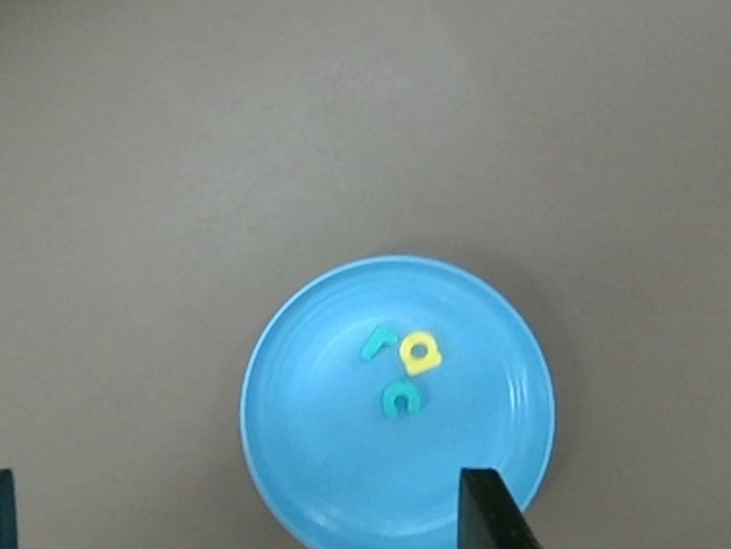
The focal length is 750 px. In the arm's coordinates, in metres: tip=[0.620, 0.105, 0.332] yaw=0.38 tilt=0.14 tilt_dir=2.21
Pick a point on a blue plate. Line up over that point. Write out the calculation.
Blue plate: at (361, 435)
Going straight down, the gripper lands at: (291, 321)
Error right in the picture ≈ 0.044 m
Error up in the picture ≈ -0.077 m
Picture right, in the arm's axes = (cos(yaw), sin(yaw)) = (cos(0.38), sin(0.38)) = (0.929, 0.371)
Picture up, in the arm's axes = (-sin(yaw), cos(yaw)) = (-0.371, 0.929)
Move = error right × picture right + error up × picture up = 0.044 × (0.929, 0.371) + (-0.077) × (-0.371, 0.929) = (0.069, -0.055) m
Goal = tip + move = (0.620, 0.105) + (0.069, -0.055) = (0.689, 0.050) m
Distance to move = √(0.069² + (-0.055)²) = 0.088 m
Lined up before the move (within 0.02 m)? 0.088 ≥ 0.02, so no
